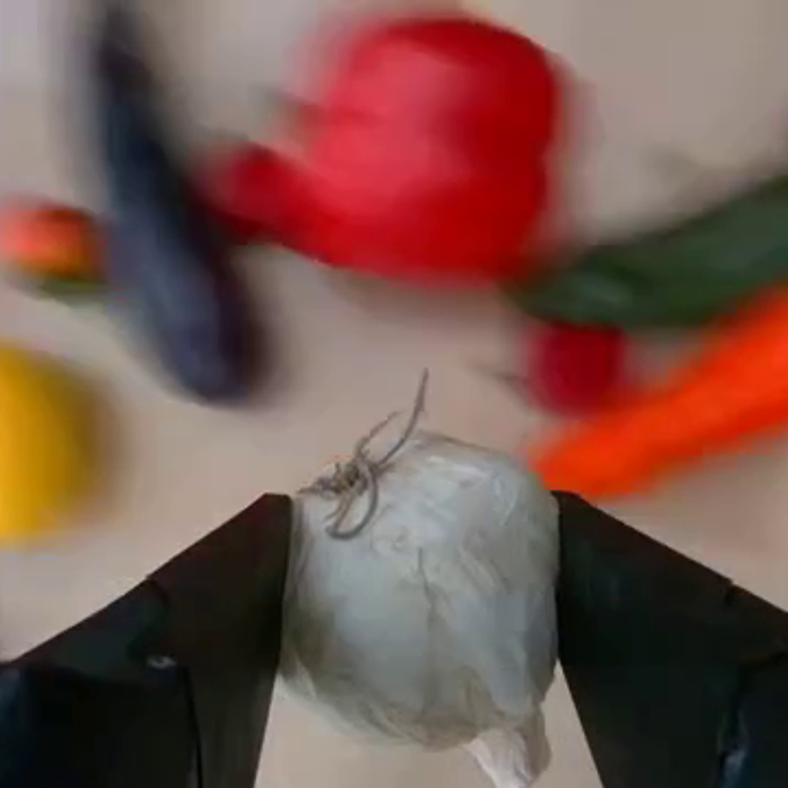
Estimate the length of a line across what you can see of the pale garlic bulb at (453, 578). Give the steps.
Real span ≈ 3.5 cm
Opposite edges: (290, 565), (554, 587)
Span in pixels = √((554 − 290)² + (587 − 565)²) = 265 px
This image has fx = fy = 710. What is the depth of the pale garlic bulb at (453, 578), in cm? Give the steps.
Distance = focal length × real span ÷ span in pixels = 710 × 3.5 ÷ 265 = 9.4 cm
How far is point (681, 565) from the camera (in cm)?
8.1
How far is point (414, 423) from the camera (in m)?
0.245
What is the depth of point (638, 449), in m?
0.213
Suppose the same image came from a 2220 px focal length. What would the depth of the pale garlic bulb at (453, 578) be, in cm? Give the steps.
Distance = focal length × real span ÷ span in pixels = 2220 × 3.5 ÷ 265 = 29.3 cm
